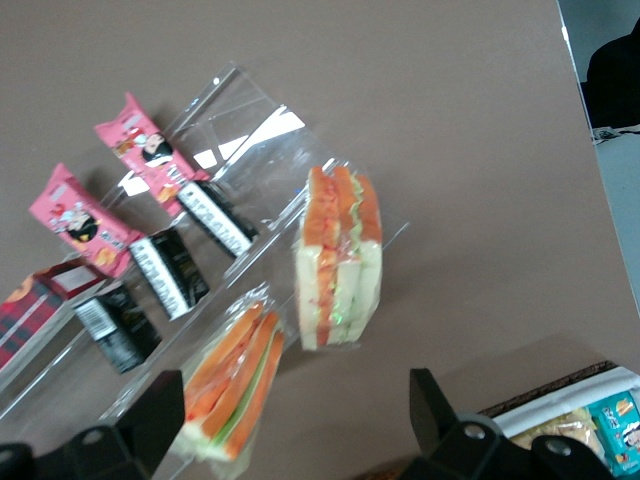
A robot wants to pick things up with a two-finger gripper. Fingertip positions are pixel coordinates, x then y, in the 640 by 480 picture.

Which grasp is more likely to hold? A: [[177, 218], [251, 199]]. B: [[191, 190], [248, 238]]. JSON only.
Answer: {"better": "A", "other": "finger_hits_object"}

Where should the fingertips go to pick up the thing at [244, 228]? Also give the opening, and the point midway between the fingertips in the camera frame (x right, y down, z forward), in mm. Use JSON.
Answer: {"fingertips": [[203, 236], [243, 198]], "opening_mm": 51, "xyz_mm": [-92, -21, 351]}

